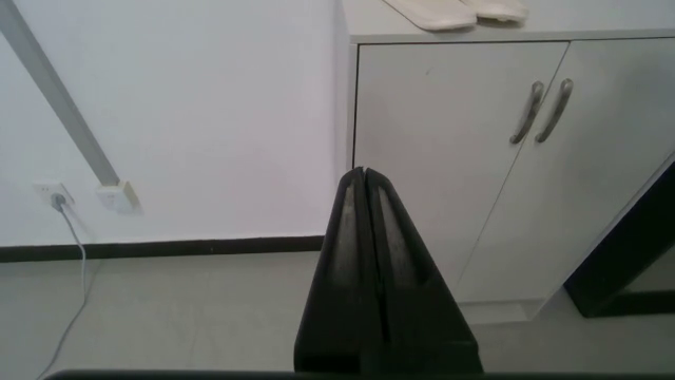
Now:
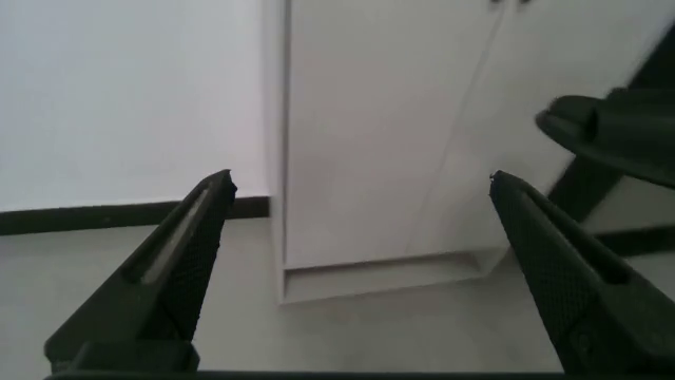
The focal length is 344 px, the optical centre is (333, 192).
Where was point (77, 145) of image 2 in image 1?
[199, 192]
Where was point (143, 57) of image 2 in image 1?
[252, 136]
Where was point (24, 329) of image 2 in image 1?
[156, 323]
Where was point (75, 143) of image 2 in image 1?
[198, 191]
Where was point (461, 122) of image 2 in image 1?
[501, 215]
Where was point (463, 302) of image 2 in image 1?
[503, 347]
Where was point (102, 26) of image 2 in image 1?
[227, 117]
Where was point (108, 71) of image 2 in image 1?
[226, 145]
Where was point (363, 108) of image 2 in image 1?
[417, 207]
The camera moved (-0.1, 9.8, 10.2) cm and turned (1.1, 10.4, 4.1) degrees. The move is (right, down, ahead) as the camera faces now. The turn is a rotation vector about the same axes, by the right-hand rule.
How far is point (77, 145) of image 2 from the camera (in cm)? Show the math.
Same point in image 1: (199, 192)
Lens distortion: small
Without the rotation = (199, 192) rotated by (-1.1, -10.4, -4.1) degrees = (121, 212)
Parallax in y = 212 - 145 = 67 px
Pixels from centre = 212 - 192 = 20 px
Depth = (focal length * move down - pixels from centre * move ahead) / parallax = (344 * 9.8 - 20 * 10.2) / 67 = (3371.2 - 204) / 67 = 3167.2 / 67 = 47.3 cm
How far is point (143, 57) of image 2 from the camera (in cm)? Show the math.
Same point in image 1: (252, 136)
Lens distortion: small
Without the rotation = (252, 136) rotated by (-1.1, -10.4, -4.1) degrees = (179, 148)
Parallax in y = 148 - 57 = 91 px
Pixels from centre = 148 - 192 = -44 px
Depth = (focal length * move down - pixels from centre * move ahead) / parallax = (344 * 9.8 - (-44) * 10.2) / 91 = (3371.2 - (-448.8)) / 91 = 3820 / 91 = 42.0 cm
